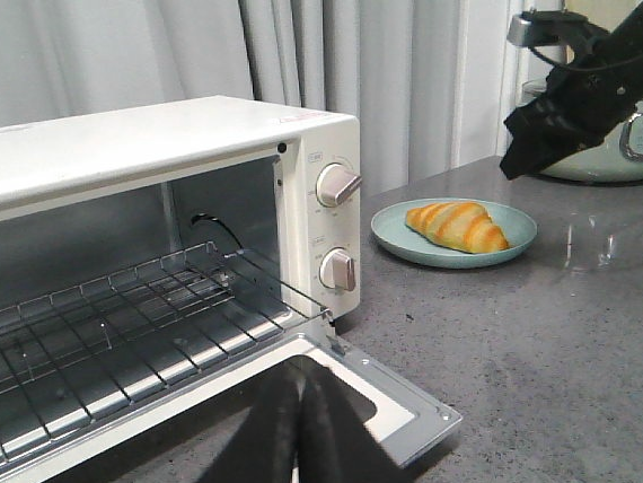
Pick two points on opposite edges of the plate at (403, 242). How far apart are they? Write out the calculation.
Real size ~ 19.1 cm
Edges: (373, 233), (536, 233)
Apparent size = 536 - 373 = 163 px
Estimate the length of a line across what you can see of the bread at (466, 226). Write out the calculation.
Real size ~ 11.3 cm
Edges: (408, 226), (498, 226)
Apparent size = 498 - 408 = 90 px
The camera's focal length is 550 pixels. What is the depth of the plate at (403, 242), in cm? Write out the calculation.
Distance = focal length * real size / apparent size = 550 * 19.1 / 163 = 64.4 cm
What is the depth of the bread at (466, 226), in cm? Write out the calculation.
Distance = focal length * real size / apparent size = 550 * 11.3 / 90 = 69.1 cm
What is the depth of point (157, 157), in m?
0.34
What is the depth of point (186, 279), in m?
0.54
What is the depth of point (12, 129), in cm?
45.7
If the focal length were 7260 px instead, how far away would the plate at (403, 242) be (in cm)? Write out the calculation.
Distance = focal length * real size / apparent size = 7260 * 19.1 / 163 = 850.7 cm
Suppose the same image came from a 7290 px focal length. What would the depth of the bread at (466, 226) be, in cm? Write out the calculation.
Distance = focal length * real size / apparent size = 7290 * 11.3 / 90 = 915.3 cm
